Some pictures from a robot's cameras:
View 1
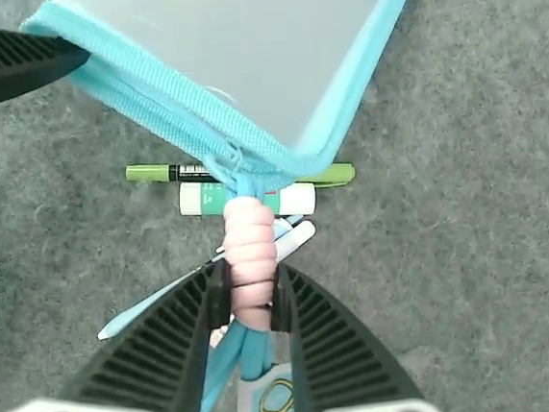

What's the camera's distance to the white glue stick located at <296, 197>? 27.3 cm
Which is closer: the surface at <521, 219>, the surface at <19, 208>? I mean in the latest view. the surface at <19, 208>
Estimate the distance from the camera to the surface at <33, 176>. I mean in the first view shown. 26.6 cm
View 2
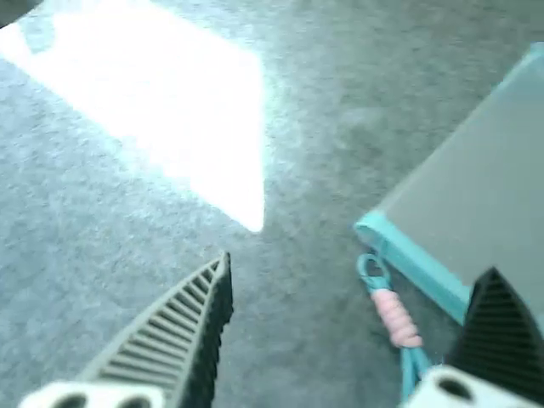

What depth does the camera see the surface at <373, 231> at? 21.9 cm
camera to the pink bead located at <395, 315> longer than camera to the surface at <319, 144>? no
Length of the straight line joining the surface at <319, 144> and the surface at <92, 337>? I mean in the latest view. 16.8 cm
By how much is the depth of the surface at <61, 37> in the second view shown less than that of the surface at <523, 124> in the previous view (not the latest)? 5.8 cm
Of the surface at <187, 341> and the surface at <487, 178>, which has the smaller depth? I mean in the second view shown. the surface at <187, 341>
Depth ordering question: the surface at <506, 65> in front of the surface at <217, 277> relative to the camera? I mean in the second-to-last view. no
